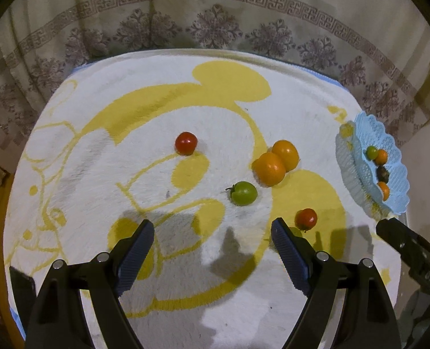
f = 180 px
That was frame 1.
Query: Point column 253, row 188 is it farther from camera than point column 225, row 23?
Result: No.
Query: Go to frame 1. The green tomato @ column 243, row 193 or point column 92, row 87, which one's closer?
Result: The green tomato @ column 243, row 193.
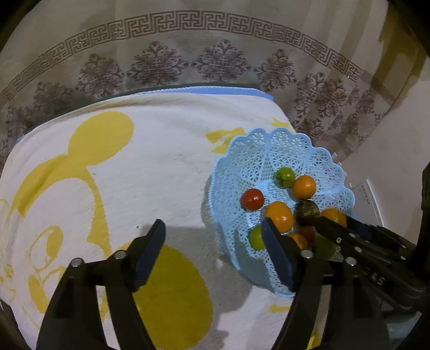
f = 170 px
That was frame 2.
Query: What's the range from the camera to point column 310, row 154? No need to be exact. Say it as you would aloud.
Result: Twenty-two centimetres.
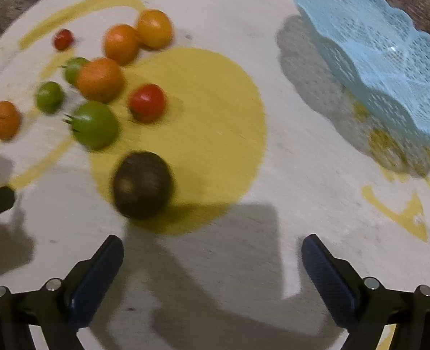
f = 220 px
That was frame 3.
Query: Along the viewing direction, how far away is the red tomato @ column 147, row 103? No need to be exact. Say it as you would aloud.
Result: Fourteen centimetres.
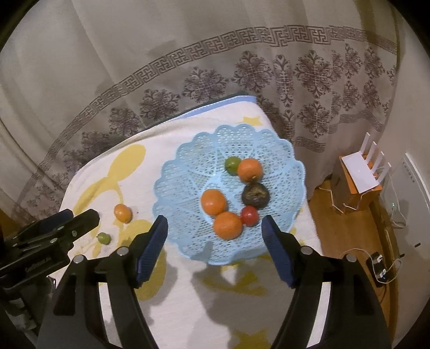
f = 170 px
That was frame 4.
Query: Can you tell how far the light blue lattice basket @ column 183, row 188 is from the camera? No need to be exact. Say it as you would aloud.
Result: Twenty-seven centimetres.
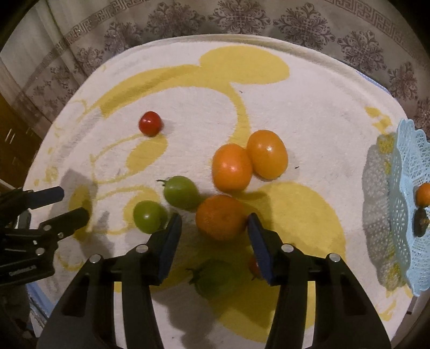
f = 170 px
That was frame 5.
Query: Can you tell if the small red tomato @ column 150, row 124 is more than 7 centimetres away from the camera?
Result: Yes.
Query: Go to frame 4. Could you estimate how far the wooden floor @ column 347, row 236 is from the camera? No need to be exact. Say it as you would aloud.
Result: Sixty-four centimetres.
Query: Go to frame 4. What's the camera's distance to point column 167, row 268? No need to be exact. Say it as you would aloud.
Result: Twenty-two centimetres.
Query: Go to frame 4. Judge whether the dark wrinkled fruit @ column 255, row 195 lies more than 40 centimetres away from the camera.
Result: No.
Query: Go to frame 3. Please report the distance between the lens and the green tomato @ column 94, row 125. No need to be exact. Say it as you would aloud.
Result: Thirteen centimetres.
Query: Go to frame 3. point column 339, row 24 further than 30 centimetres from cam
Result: No.
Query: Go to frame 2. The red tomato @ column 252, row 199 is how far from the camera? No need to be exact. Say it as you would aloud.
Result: Nineteen centimetres.
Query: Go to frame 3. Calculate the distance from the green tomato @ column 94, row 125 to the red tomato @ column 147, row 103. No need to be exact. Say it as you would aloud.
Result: Four centimetres.
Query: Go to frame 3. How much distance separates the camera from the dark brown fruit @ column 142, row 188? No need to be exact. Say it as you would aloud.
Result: Eleven centimetres.
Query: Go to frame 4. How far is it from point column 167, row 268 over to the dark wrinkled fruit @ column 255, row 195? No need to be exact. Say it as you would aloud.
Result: Eighteen centimetres.
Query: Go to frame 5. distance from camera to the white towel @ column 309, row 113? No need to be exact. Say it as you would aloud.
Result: Seventeen centimetres.
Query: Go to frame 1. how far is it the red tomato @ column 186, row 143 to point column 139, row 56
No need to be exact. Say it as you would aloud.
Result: Twenty-seven centimetres.
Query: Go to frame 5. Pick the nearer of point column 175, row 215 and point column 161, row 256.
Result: Point column 161, row 256.
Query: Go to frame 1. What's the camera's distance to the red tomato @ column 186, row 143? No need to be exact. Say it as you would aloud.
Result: Twenty-one centimetres.
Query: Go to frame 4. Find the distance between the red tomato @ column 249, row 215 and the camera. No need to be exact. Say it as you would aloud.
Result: Twenty centimetres.
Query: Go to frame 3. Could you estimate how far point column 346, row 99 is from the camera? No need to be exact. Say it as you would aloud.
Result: Fifteen centimetres.
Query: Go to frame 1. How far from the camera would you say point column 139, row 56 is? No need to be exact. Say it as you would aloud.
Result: Thirty centimetres.
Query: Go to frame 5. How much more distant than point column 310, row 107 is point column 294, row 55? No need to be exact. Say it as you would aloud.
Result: Five centimetres.
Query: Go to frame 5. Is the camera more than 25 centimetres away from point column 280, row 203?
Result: No.
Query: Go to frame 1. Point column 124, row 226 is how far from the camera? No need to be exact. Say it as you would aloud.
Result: Eighteen centimetres.
